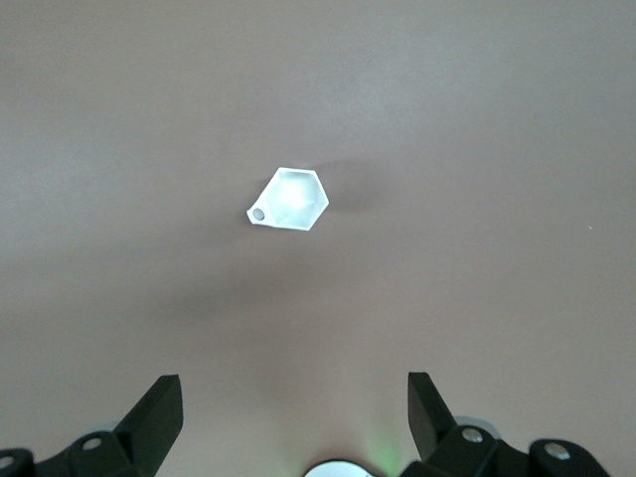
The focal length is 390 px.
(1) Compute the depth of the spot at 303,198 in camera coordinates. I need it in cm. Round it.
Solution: Around 58cm.
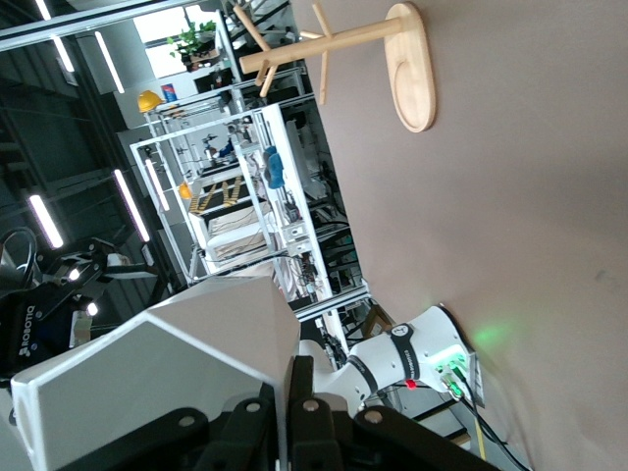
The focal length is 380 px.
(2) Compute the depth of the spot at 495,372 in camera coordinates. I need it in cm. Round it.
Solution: Around 80cm.
